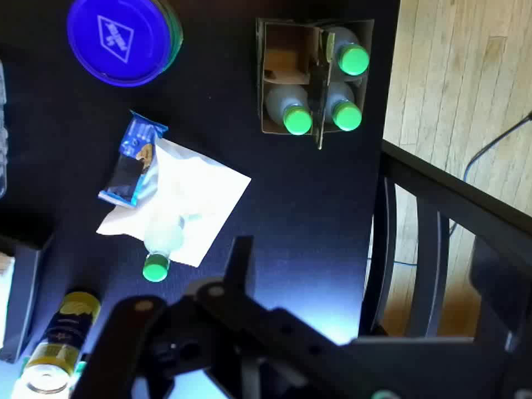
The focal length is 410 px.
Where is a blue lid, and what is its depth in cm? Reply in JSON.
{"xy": [117, 28], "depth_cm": 37.0}
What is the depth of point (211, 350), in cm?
11.6
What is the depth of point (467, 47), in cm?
137.0
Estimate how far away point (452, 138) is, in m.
1.498
